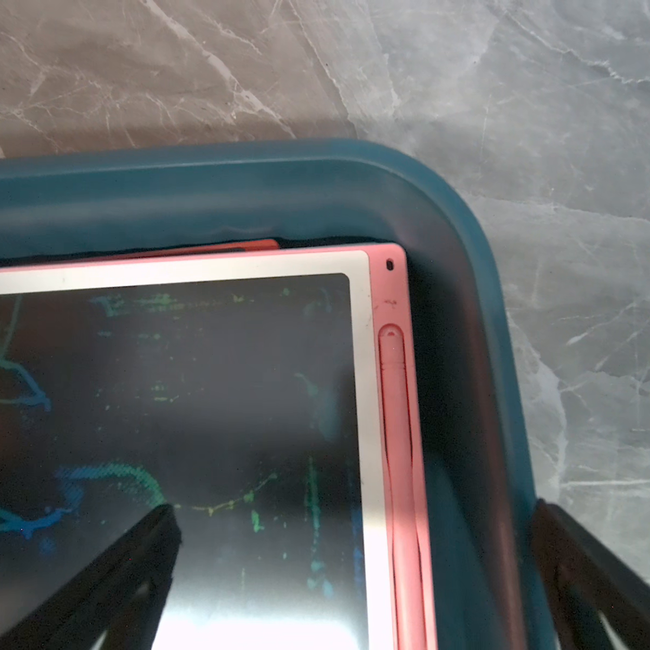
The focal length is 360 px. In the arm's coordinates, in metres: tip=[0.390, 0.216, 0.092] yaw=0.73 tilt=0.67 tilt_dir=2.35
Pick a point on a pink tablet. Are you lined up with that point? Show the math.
Pink tablet: at (61, 396)
Going straight down, the gripper lands at: (361, 497)
Offset right in the picture: about -0.113 m
Offset up in the picture: about 0.031 m
Picture right, in the arm's axes = (cos(yaw), sin(yaw)) = (cos(0.73), sin(0.73)) = (0.745, 0.667)
Picture up, in the arm's axes = (-sin(yaw), cos(yaw)) = (-0.667, 0.745)
Move = offset right * picture right + offset up * picture up = -0.113 * (0.745, 0.667) + 0.031 * (-0.667, 0.745) = (-0.105, -0.052) m
Goal = tip + move = (0.390, 0.216) + (-0.105, -0.052) = (0.285, 0.164) m
Length of the move = sqrt((-0.105)^2 + (-0.052)^2) = 0.117 m
Lined up (within 0.02 m)? 0.117 >= 0.02, so no
